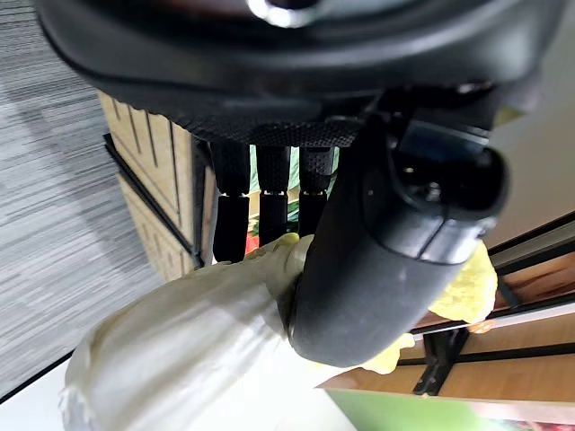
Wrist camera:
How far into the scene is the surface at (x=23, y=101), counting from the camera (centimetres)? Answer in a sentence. The estimated depth of the surface at (x=23, y=101) from the camera is 73.3 cm.
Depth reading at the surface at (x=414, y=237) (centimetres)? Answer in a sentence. Along the camera's viewing axis, the surface at (x=414, y=237) is 4.8 cm out.
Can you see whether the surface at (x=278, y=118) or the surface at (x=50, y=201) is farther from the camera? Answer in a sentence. Of the surface at (x=278, y=118) and the surface at (x=50, y=201), the camera is farther from the surface at (x=50, y=201).
